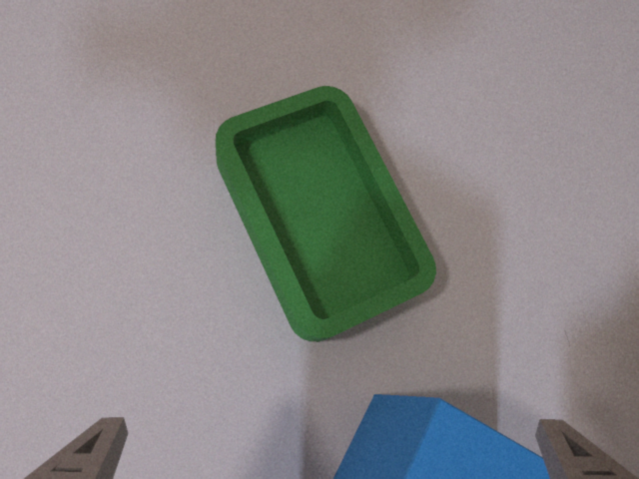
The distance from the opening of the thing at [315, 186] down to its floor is 1.3 cm.
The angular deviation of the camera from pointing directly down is 18°.
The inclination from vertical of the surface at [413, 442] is 1°.
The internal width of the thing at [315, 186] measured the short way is 4.5 cm.
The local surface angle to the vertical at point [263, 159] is 90°.
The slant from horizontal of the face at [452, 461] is 0°.
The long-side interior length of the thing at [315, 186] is 7.8 cm.
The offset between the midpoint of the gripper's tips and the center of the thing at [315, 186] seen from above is 7.6 cm.
